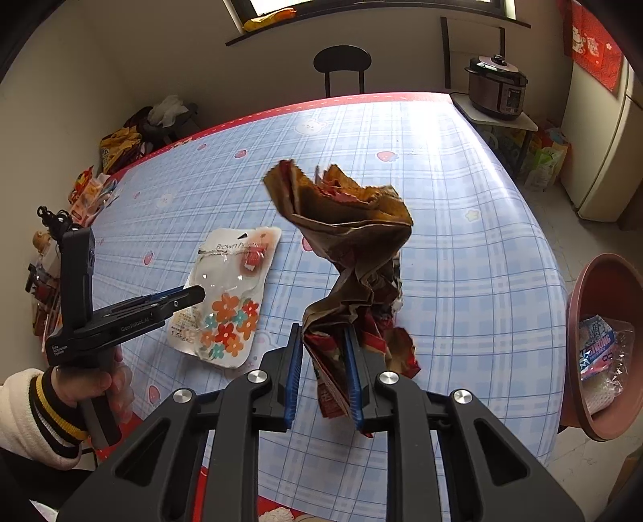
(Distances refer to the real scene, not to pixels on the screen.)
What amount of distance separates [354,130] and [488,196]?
23.9 cm

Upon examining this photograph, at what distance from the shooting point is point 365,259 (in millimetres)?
101

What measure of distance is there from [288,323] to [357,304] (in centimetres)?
13.5

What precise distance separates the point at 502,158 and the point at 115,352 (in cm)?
170.5

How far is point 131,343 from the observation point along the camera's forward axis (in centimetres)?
27.3

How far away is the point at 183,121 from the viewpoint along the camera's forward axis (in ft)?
3.189

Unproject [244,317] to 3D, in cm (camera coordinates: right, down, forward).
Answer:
(-7.7, 5.1, 24.0)

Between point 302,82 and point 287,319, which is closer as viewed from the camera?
point 287,319

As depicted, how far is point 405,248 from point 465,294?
0.245ft

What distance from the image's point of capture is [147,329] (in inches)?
6.44

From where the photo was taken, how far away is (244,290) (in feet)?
0.829

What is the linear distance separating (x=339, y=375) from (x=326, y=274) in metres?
0.140

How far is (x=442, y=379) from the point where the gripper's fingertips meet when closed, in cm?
11.2

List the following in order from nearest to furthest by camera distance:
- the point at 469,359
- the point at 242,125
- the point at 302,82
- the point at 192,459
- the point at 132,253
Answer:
the point at 192,459 < the point at 469,359 < the point at 132,253 < the point at 242,125 < the point at 302,82

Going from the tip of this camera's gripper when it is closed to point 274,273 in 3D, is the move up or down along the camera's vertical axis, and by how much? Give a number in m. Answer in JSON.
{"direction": "up", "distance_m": 0.029}

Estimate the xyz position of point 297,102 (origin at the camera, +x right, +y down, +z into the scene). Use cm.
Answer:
(-12.4, -90.0, 113.4)

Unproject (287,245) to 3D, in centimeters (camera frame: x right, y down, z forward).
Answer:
(-3.7, -2.3, 27.4)

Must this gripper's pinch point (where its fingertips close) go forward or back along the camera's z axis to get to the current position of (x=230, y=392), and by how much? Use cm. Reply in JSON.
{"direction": "back", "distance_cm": 6.5}

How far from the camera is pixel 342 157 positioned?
0.324 m

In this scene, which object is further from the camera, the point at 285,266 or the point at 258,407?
the point at 285,266

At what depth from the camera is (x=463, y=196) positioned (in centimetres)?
23.2

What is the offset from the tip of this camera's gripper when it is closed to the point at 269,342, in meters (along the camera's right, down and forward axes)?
(-0.050, 0.035, 0.095)

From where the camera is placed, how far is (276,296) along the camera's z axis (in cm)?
24.6

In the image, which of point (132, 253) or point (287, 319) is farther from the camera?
point (132, 253)

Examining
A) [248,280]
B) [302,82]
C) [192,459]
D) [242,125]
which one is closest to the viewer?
[192,459]

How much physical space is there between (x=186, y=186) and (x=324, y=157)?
286 mm

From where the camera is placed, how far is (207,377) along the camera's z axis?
22.1cm
